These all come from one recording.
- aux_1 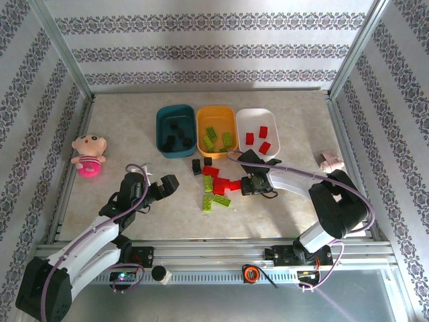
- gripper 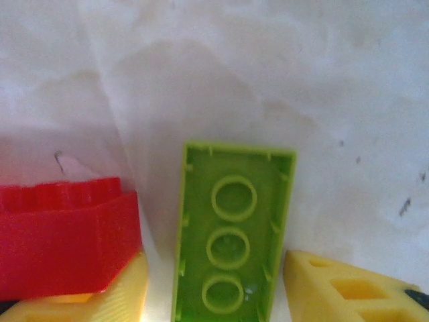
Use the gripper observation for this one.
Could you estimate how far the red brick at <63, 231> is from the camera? 5.7 centimeters
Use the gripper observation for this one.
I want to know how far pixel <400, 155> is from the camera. 8.7 centimeters
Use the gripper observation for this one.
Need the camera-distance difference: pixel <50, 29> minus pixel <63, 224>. 2.1 centimeters
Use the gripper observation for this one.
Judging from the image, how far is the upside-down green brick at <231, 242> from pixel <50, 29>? 8.6 centimeters
